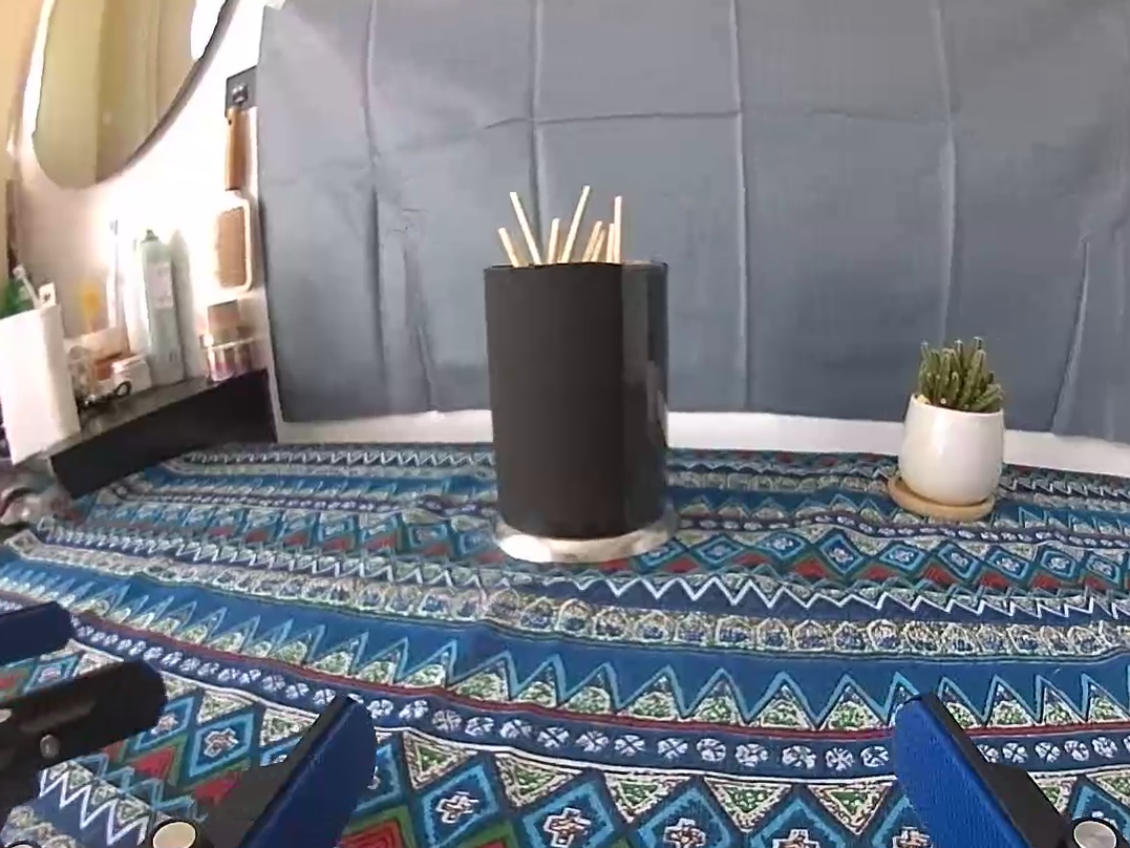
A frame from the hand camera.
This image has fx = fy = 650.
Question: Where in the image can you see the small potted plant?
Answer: (x=952, y=432)

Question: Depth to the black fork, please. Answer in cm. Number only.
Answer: no black fork in this image

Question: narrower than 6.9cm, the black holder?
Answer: no

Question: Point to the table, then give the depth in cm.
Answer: (x=1101, y=621), 27cm

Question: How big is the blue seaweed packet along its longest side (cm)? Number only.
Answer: blue seaweed packet not visible

